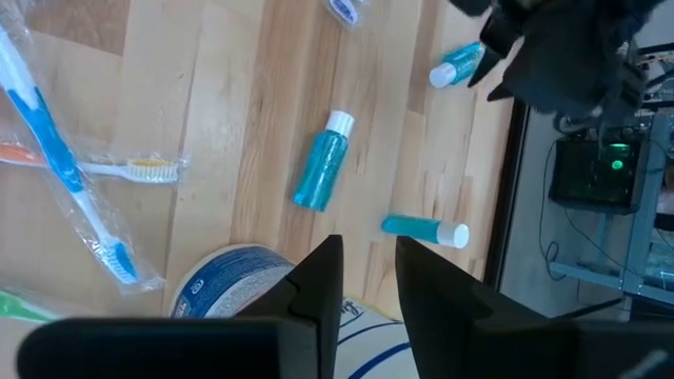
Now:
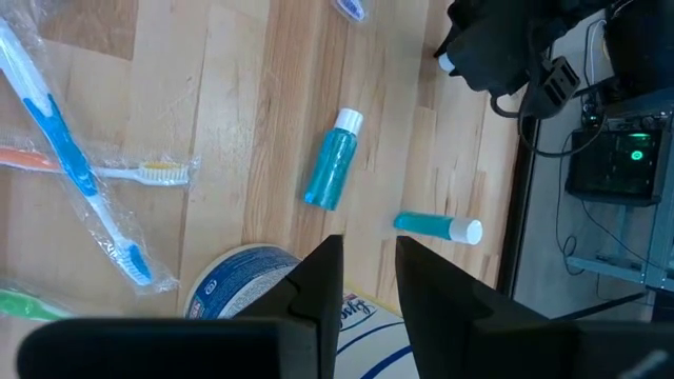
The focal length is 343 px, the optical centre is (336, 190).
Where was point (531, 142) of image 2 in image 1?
[517, 149]
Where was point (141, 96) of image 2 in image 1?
[131, 92]
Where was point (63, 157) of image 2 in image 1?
[48, 151]
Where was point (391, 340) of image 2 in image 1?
[379, 340]
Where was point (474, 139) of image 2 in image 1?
[462, 144]
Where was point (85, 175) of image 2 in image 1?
[71, 170]
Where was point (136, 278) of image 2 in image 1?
[121, 276]
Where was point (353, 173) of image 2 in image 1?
[343, 175]
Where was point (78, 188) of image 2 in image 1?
[63, 184]
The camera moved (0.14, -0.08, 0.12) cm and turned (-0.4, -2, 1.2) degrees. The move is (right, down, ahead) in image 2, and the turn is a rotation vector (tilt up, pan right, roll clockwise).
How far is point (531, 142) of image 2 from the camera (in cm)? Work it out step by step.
Same point in image 1: (517, 149)
Lens distortion: small
With the camera's turn undone = (517, 149) rotated by (0.4, 2, -1.2) degrees = (532, 142)
Parallax in x = 532 - 531 = 1 px, too small to triangulate
Estimated depth ≈ 49.1 cm
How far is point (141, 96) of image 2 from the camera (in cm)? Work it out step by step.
Same point in image 1: (131, 92)
Lens distortion: small
With the camera's turn undone = (131, 92) rotated by (0.4, 2, -1.2) degrees = (145, 96)
Parallax in x = 145 - 141 = 4 px, too small to triangulate
Estimated depth ≈ 22.6 cm
